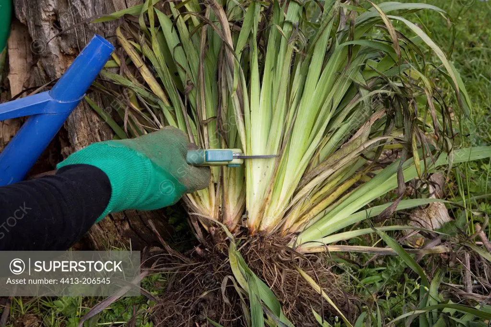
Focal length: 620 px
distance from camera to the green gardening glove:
0.704 m
